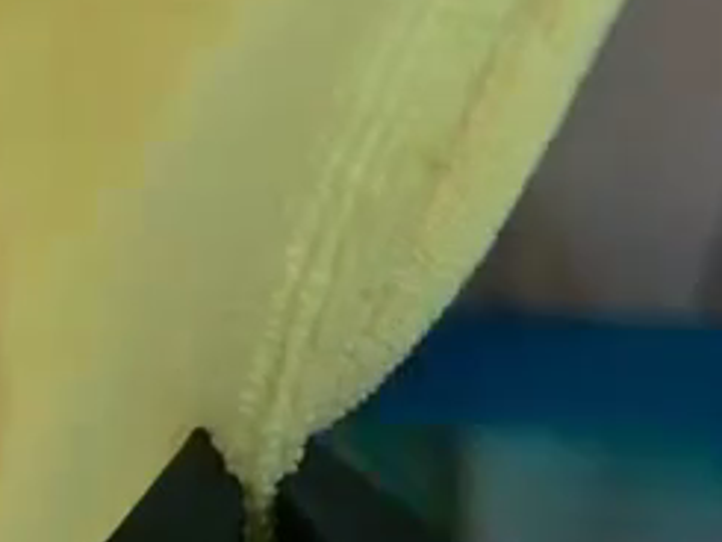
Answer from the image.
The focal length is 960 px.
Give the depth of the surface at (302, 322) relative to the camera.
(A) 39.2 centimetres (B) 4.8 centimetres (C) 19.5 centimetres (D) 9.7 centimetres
(D)
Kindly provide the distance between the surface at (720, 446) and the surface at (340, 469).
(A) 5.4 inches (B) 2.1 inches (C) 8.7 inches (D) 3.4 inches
(A)
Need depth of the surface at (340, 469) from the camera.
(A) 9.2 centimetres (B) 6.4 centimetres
(A)
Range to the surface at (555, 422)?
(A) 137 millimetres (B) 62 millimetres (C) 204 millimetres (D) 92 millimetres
(C)
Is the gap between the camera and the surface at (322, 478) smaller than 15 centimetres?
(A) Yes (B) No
(A)
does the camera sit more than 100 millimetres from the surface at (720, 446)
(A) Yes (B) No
(A)
